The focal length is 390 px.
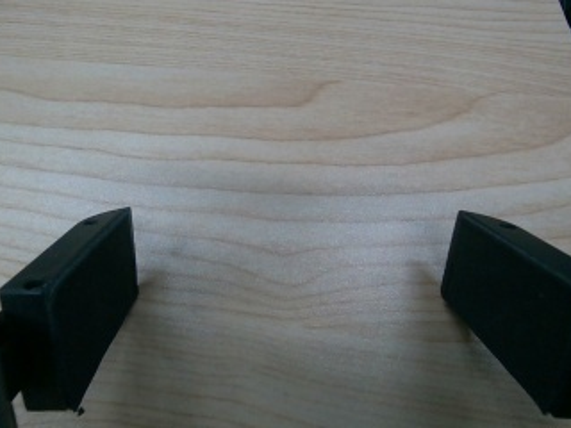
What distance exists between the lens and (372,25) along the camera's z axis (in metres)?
0.154

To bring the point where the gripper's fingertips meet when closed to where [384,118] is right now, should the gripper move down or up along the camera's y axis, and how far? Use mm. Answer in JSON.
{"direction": "up", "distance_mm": 39}

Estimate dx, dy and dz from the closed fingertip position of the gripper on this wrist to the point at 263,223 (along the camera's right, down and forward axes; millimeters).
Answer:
(-5, -4, 1)

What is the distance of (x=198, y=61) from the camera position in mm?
140

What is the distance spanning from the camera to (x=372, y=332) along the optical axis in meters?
0.103

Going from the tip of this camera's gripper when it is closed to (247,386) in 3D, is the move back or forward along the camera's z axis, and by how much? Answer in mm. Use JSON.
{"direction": "back", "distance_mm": 18}

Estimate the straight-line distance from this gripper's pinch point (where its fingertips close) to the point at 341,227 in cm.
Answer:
1.8

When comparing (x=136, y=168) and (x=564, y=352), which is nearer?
(x=564, y=352)

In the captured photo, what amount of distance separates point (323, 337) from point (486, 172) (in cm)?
7.4

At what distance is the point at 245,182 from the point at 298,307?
41 mm

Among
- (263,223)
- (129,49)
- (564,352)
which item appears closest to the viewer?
(564,352)

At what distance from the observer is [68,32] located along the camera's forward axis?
14.3 cm

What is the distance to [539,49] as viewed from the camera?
15.4 cm

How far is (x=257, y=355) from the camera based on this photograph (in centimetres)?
9.8

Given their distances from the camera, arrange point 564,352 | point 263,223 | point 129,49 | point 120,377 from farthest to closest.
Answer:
point 129,49, point 263,223, point 120,377, point 564,352

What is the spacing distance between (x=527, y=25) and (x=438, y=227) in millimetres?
101

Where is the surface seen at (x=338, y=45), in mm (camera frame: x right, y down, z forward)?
(20, -64, 148)

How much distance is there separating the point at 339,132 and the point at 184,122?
0.052 m

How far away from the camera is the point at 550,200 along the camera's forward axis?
125mm

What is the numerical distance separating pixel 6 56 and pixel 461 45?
0.563 feet

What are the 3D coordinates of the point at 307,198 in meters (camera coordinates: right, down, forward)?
(0.006, -0.005, 0.118)

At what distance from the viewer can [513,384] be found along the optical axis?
0.332 feet

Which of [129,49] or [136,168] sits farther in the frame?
[129,49]

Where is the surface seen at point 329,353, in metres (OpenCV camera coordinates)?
(0.011, 0.036, 0.100)

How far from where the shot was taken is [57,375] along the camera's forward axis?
6.0cm

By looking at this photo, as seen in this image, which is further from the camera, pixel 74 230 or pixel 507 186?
pixel 507 186
